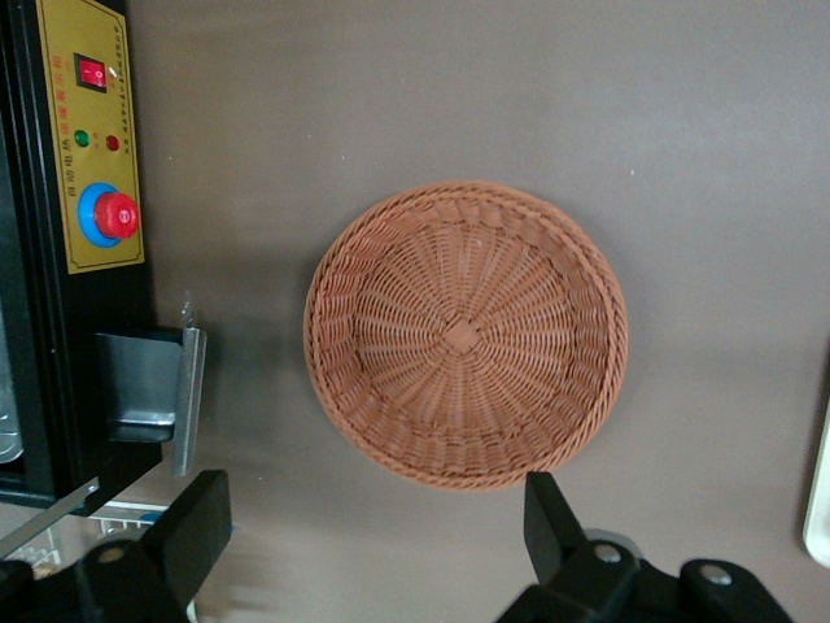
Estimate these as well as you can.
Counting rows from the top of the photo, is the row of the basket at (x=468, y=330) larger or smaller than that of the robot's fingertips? Smaller.
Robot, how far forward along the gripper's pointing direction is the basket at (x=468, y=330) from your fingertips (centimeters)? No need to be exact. 33cm.
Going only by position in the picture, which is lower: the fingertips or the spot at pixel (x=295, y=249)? The fingertips.
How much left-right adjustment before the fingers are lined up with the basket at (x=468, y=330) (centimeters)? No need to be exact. 6cm to the right.
